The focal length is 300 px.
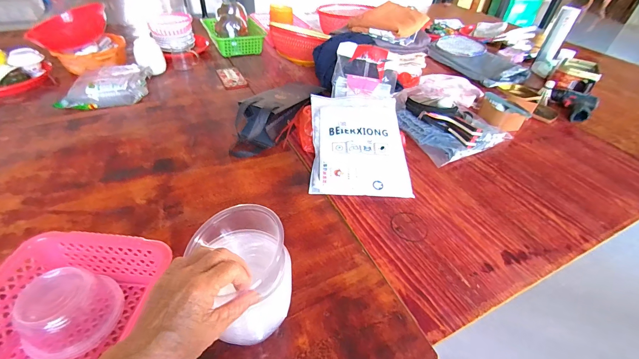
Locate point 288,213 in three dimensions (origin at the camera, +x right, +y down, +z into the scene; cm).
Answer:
(-6.2, 6.7, 59.4)

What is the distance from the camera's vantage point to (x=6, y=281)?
40.5 cm

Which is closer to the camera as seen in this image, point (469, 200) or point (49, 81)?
point (469, 200)

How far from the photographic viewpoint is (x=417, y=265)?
0.53 meters

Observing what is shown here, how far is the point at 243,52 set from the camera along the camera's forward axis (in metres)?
1.21

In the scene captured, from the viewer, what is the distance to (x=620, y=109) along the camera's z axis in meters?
1.07

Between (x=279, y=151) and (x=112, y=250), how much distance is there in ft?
1.33

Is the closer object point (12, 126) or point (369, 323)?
point (369, 323)

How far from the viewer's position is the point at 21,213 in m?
0.57

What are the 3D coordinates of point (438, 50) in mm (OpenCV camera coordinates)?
(529, -572, 1329)

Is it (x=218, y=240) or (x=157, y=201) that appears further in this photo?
(x=157, y=201)

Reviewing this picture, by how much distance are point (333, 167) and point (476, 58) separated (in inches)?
38.34

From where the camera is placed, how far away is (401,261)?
0.54 meters

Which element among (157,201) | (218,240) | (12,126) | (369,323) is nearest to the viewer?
(218,240)

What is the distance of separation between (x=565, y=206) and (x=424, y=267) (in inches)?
16.55

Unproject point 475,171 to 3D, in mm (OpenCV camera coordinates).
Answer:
(383, -19, 735)

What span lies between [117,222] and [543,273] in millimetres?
788

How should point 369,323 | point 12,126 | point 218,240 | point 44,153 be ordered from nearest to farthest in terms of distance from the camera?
1. point 218,240
2. point 369,323
3. point 44,153
4. point 12,126

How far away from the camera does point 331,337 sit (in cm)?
43.3

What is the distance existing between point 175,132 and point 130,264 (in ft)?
1.35

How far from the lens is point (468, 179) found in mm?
715

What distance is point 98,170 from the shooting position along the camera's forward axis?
0.67 meters

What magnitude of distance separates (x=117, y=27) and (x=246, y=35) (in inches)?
28.41
